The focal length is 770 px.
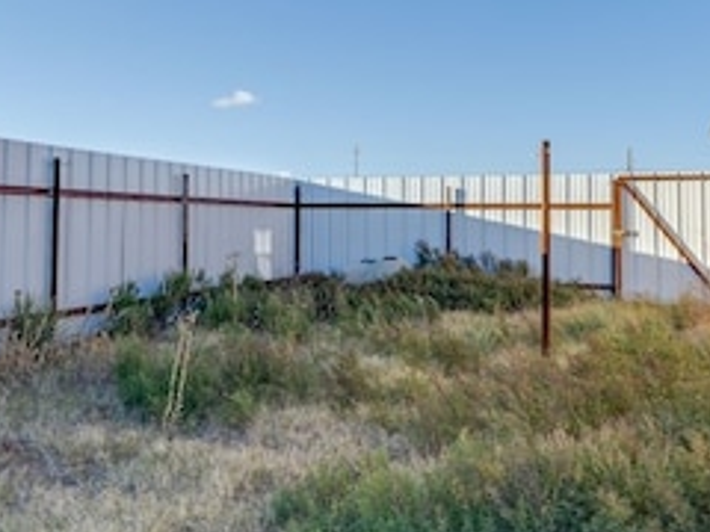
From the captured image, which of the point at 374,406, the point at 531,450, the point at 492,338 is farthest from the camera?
the point at 492,338

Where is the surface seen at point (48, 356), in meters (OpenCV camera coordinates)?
(-2.57, 0.73, 6.71)

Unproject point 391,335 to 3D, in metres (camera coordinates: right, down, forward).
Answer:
(0.37, 0.63, 7.43)

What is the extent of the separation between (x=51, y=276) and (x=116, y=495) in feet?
14.6

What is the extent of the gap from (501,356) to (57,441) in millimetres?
3482

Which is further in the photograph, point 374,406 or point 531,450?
point 374,406

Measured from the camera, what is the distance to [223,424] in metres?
4.97

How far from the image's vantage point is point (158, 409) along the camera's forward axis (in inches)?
203

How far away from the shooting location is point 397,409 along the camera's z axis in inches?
190

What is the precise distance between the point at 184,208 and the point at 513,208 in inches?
210

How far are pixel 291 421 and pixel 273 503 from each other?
4.61 ft

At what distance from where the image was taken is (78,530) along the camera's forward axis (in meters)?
3.27

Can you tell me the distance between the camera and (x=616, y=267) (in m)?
11.8

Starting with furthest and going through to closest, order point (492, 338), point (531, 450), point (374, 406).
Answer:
point (492, 338) > point (374, 406) > point (531, 450)

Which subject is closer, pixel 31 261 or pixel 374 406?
pixel 374 406

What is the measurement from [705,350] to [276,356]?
3107mm

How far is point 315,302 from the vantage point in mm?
9806

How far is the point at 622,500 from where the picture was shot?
2.95 m

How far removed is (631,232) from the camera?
39.1ft

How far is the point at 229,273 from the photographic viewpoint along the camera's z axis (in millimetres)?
10805

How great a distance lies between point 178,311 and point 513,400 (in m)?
5.59

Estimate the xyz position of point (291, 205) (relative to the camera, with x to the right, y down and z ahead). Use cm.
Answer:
(-105, -107, 1303)

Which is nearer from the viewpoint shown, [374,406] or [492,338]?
[374,406]
